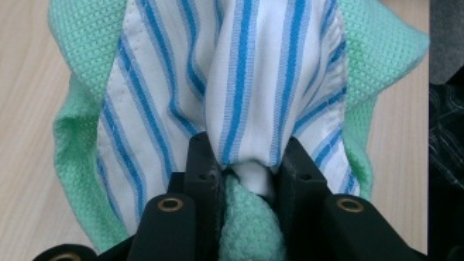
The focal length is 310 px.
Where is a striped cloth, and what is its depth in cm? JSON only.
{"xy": [230, 69], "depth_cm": 8.5}
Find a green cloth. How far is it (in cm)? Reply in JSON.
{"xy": [387, 47], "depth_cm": 11.0}
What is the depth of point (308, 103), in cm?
10.0
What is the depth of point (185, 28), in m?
0.102
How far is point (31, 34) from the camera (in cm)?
27.1
